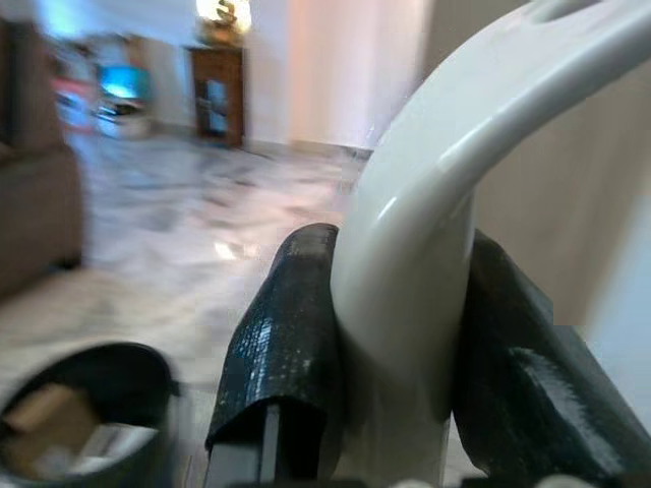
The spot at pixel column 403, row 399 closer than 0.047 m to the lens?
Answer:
Nope.
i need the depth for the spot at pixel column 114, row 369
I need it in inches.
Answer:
Approximately 33.7 in.
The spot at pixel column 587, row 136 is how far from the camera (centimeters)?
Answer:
Approximately 81.5 cm.
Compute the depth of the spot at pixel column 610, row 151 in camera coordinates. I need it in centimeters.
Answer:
Approximately 81.6 cm.
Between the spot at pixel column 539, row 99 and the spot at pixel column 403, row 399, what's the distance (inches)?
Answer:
Approximately 2.1 in.
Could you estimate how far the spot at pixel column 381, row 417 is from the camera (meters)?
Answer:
Approximately 0.066 m.
